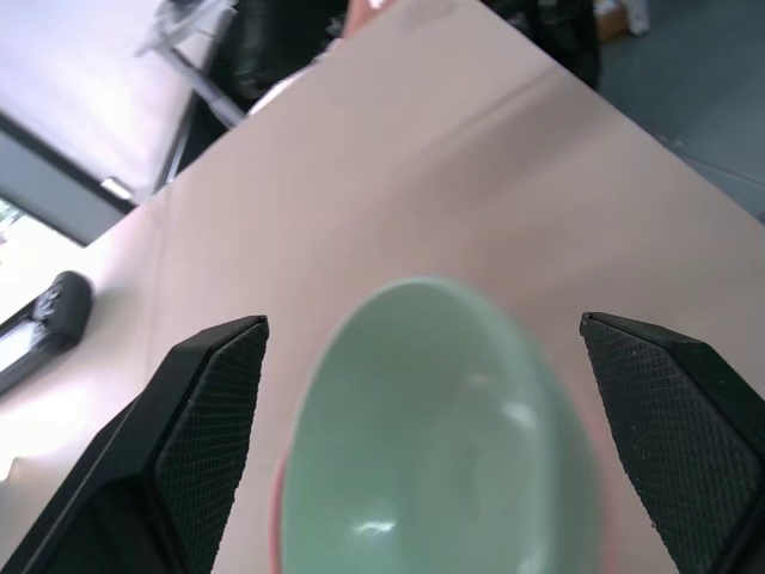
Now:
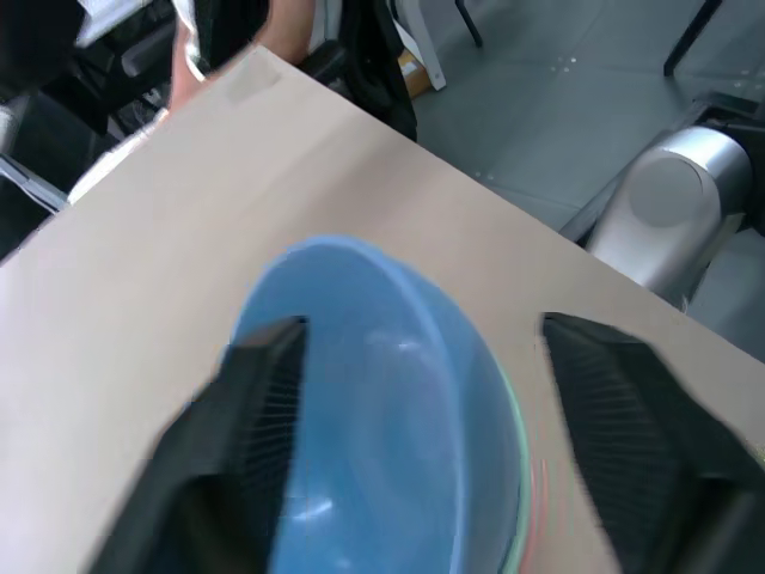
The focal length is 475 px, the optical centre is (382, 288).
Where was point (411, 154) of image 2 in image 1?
[589, 105]
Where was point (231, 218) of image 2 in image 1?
[381, 155]
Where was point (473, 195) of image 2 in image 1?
[658, 161]
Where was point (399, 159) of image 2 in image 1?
[574, 109]
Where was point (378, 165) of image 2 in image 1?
[547, 114]
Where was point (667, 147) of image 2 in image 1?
out of view
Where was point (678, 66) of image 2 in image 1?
out of view
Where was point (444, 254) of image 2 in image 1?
[605, 226]
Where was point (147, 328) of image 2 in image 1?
[288, 251]
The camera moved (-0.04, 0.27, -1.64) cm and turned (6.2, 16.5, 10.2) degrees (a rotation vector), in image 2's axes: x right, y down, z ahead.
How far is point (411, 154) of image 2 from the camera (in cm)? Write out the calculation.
In image 1: (589, 105)
Lens distortion: small
Without the rotation = (589, 105) rotated by (-6.2, -16.5, -10.2) degrees = (410, 153)
Shift in x = 410 - 411 = -1 px, too small to triangulate
Depth ≈ 32.1 cm
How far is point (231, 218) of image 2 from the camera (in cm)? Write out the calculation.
In image 1: (381, 155)
Lens distortion: small
Without the rotation = (381, 155) rotated by (-6.2, -16.5, -10.2) degrees = (222, 219)
Shift in x = 222 - 231 = -9 px, too small to triangulate
Depth ≈ 37.2 cm
